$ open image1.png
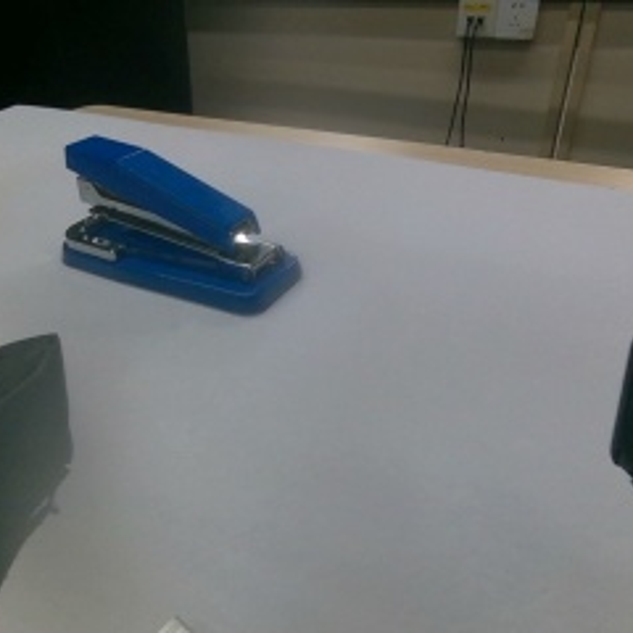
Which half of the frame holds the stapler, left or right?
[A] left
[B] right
A
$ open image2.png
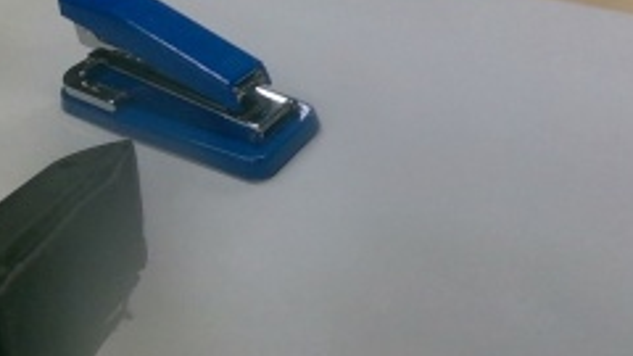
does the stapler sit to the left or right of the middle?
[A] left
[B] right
A
